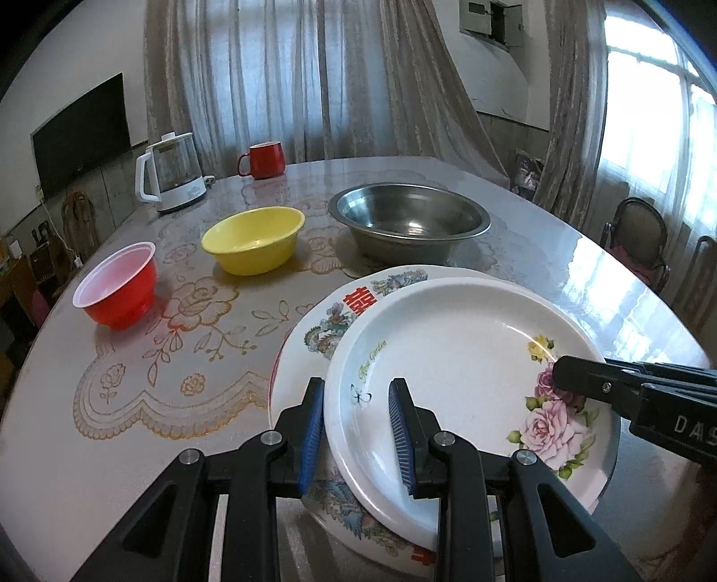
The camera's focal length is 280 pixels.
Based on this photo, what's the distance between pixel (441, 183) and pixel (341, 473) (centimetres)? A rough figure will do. 57 cm
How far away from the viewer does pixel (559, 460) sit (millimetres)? 95 mm
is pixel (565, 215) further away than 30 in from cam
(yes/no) Yes
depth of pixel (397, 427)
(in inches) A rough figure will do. 4 in
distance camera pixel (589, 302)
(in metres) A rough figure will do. 0.23 m
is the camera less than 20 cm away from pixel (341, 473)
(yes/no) Yes
